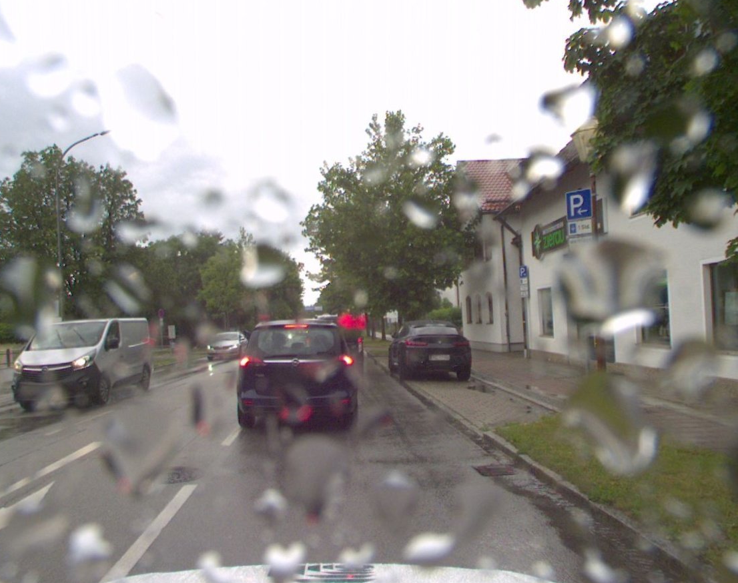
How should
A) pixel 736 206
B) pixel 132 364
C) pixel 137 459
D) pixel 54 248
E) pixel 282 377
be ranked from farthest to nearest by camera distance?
pixel 54 248, pixel 132 364, pixel 282 377, pixel 137 459, pixel 736 206

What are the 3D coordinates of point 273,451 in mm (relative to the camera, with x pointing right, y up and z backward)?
(-1221, -1957, -7831)

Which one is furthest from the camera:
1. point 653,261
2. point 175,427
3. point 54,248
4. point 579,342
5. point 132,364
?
point 54,248

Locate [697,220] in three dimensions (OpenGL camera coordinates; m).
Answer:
(2.97, 0.63, -6.31)

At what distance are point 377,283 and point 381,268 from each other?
323 cm

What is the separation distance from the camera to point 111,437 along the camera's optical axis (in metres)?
8.74

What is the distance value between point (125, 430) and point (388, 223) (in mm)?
24879

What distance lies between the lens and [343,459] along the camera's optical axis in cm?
883

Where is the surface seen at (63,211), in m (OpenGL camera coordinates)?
(-15.21, 3.85, -30.72)

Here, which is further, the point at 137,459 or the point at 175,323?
the point at 175,323

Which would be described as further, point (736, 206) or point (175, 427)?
point (175, 427)

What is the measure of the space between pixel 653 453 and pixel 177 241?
7071 centimetres

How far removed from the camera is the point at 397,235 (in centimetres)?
3029

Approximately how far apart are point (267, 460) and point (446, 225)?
24.4 meters

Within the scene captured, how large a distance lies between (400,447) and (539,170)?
4649mm

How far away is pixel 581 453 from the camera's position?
6.95 m

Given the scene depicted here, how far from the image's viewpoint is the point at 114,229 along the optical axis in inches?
1320

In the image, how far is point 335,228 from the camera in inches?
1204

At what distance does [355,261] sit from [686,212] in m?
25.8

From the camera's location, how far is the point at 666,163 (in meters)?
5.70

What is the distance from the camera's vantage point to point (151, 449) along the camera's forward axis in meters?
7.83

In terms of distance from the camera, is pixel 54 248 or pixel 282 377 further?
pixel 54 248

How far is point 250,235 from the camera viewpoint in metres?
56.6
